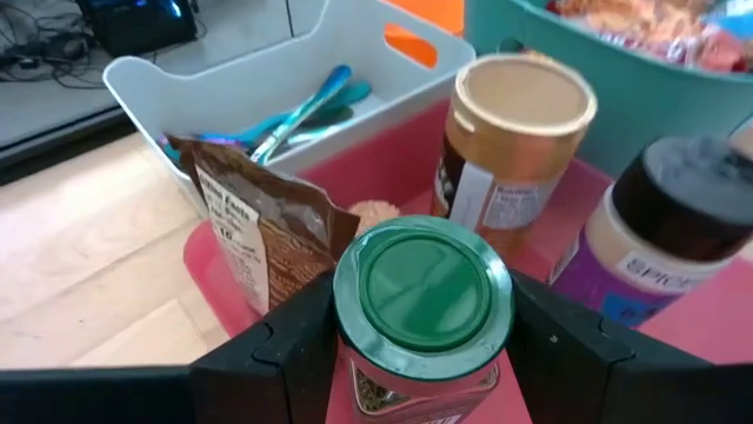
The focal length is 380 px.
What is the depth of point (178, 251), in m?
0.238
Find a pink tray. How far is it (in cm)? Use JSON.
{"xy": [385, 169], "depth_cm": 23.2}
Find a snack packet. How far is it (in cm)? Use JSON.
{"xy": [284, 231], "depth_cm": 12.7}
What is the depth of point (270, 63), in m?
0.300
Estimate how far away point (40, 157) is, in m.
0.276
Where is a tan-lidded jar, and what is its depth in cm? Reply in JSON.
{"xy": [521, 113], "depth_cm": 16.5}
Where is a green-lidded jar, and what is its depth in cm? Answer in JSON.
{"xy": [425, 306], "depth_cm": 8.5}
